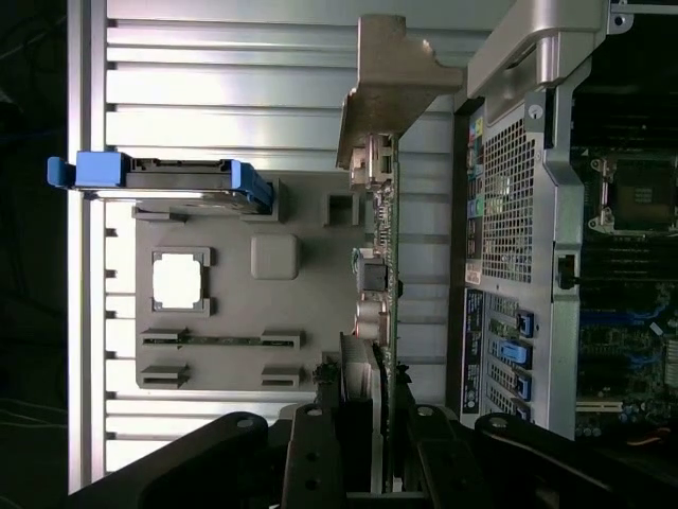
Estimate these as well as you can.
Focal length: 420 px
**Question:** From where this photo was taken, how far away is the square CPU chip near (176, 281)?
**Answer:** about 38.2 cm

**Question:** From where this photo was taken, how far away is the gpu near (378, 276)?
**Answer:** about 13.5 cm

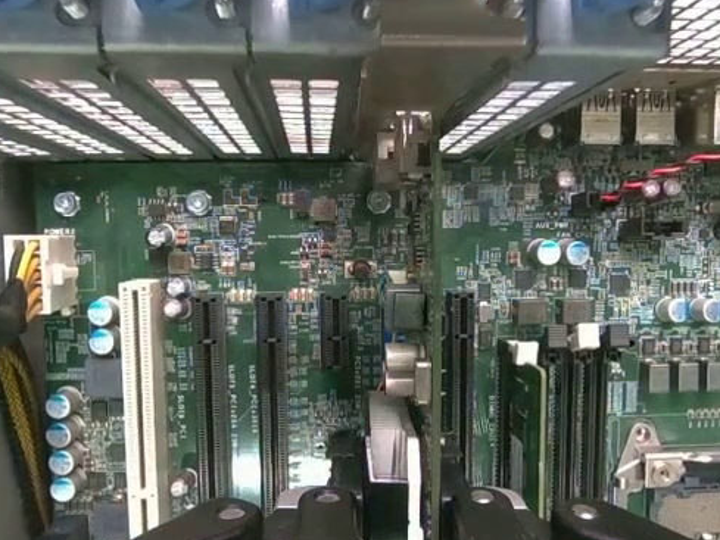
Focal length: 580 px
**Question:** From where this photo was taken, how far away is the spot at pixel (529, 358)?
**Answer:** about 17.8 cm

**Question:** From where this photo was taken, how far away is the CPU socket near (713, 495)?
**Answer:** about 20.3 cm

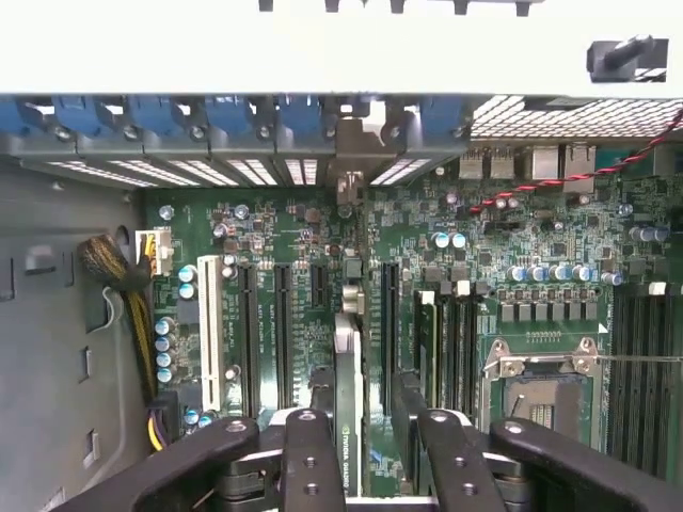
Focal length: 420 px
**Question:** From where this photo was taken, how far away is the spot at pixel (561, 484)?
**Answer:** about 8.7 cm

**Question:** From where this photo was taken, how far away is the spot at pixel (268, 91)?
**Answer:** about 9.0 cm

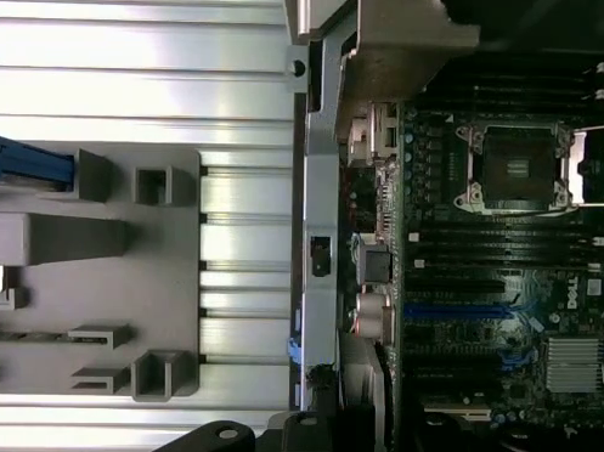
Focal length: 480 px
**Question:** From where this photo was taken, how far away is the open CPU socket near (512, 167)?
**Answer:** about 37.4 cm

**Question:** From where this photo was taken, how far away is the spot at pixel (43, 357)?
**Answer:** about 40.8 cm

